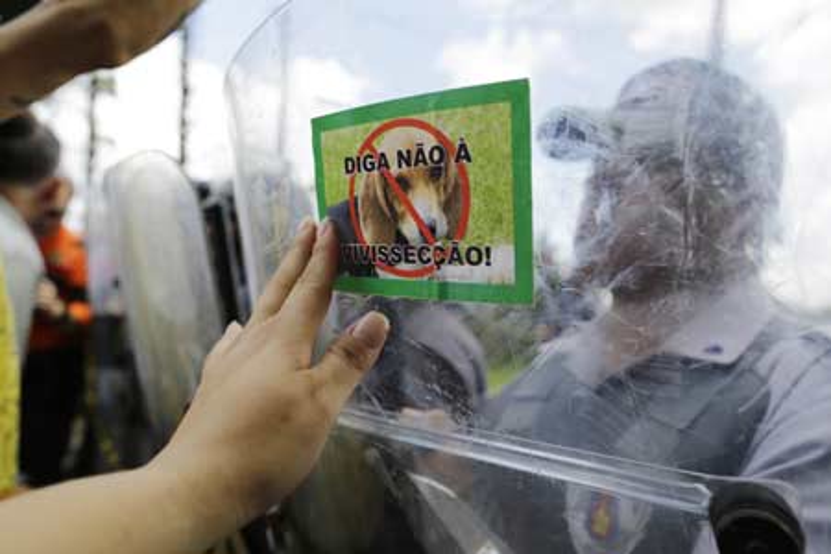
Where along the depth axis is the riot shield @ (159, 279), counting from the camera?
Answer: about 76.3 in
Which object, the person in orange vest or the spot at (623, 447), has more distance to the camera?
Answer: the person in orange vest
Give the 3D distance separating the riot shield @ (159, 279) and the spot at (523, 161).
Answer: about 46.8 in
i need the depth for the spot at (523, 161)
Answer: about 37.7 in
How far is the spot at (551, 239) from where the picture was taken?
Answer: about 38.4 in
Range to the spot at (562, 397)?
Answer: about 40.7 in
